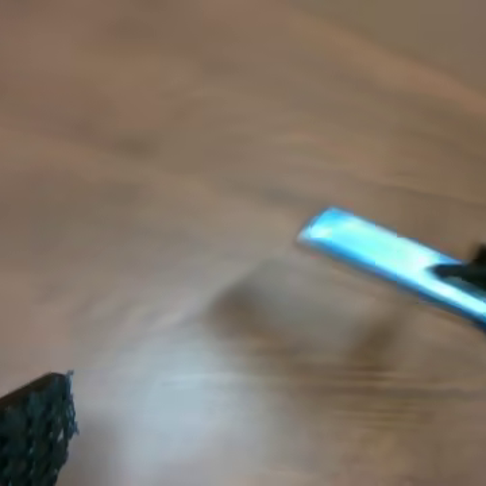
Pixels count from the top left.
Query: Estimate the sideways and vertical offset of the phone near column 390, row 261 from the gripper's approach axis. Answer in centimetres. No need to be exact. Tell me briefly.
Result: Go 7 cm to the right and 8 cm down.
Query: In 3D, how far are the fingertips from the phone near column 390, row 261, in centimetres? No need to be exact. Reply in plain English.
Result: Straight-line range from the fingertips to the phone near column 390, row 261: 24 cm.
